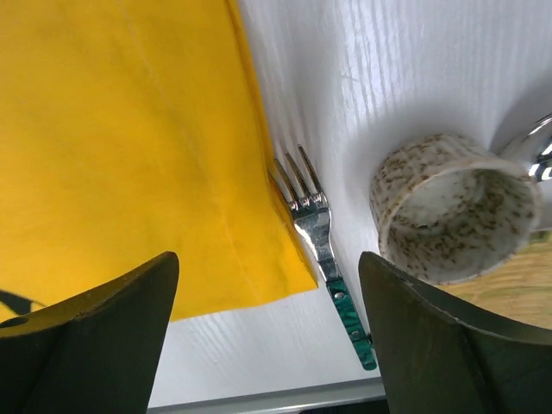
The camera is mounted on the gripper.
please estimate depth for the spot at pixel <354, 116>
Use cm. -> 16.3cm
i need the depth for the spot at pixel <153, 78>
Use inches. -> 5.9in
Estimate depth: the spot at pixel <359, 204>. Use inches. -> 7.6in
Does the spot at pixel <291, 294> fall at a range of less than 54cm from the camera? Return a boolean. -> true
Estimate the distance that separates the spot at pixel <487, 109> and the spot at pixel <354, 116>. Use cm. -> 6.4cm
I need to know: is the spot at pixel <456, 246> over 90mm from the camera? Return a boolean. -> true
